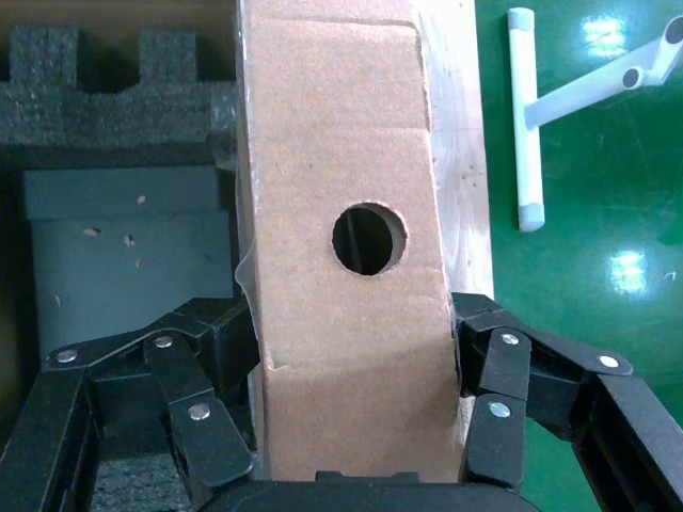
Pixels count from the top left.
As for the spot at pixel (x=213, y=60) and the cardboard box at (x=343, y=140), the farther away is the spot at pixel (x=213, y=60).
